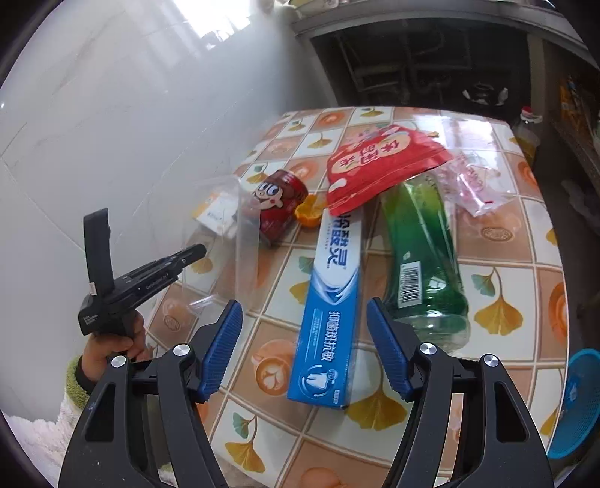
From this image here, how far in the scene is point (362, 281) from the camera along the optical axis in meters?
0.24

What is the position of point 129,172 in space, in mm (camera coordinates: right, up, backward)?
(-315, 137, -310)

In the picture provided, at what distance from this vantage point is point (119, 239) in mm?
304

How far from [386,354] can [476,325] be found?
0.484 feet

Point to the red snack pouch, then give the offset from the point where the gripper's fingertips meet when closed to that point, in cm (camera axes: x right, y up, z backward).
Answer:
[379, 165], offset (7.6, 12.3, -9.3)

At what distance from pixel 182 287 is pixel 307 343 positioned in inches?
10.37

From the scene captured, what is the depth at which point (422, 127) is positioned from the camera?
35.5 cm

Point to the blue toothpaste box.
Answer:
[330, 312]

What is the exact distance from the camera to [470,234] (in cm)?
21.5

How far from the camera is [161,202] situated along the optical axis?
14.86 inches

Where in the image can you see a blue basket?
(578, 405)

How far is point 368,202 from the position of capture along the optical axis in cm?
29.4

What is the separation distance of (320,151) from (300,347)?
1.230ft

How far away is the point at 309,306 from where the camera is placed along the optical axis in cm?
19.7

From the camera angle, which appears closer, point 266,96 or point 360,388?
point 360,388

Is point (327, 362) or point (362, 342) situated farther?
point (362, 342)

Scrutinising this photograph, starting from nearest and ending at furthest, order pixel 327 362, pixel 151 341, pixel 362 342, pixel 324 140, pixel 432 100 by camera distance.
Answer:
1. pixel 327 362
2. pixel 362 342
3. pixel 151 341
4. pixel 324 140
5. pixel 432 100

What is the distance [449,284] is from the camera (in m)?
0.13

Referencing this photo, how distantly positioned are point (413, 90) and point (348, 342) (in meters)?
1.52

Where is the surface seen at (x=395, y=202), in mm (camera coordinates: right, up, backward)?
(82, 42, -196)

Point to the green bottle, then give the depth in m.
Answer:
(424,259), 0.151 m
